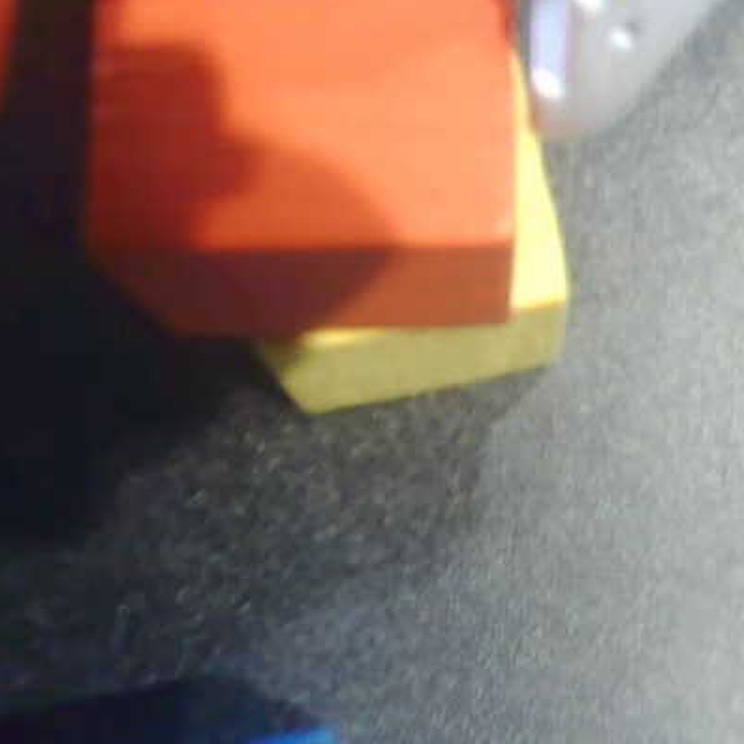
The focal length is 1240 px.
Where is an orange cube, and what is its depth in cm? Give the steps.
Pixel: (303, 156)
Opposite edges: (93, 101), (511, 101)
Apparent size = 511 - 93 = 418 px
Physical size ~ 3.2 cm
Depth = focal length * physical size / apparent size = 1240 * 3.2 / 418 = 9.5 cm
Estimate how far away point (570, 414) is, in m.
0.144
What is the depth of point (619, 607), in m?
0.138
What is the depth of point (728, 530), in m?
0.141
